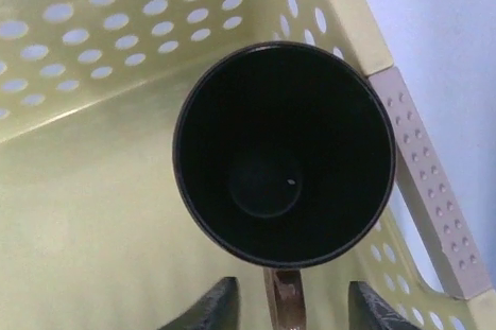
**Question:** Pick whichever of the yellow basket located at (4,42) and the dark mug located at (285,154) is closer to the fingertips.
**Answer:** The dark mug.

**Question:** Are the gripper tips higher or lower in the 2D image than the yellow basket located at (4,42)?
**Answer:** Lower.

